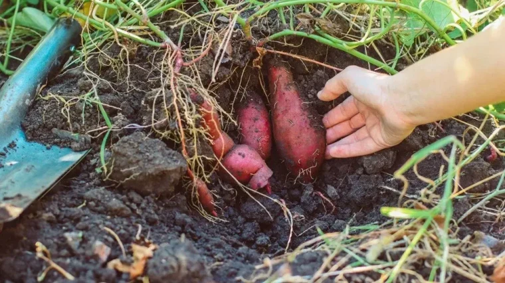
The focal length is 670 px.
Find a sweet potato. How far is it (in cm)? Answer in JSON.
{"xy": [294, 126], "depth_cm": 86.5}
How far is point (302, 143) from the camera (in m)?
0.864
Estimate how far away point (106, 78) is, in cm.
84.1
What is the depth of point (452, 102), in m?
0.731
